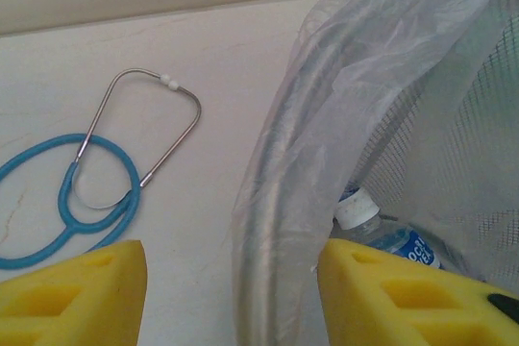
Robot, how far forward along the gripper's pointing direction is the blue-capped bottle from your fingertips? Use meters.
0.15

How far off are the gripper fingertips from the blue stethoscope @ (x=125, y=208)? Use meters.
0.29

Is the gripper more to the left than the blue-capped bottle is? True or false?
True

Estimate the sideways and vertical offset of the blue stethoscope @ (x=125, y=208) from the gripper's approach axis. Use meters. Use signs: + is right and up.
-0.10, -0.16

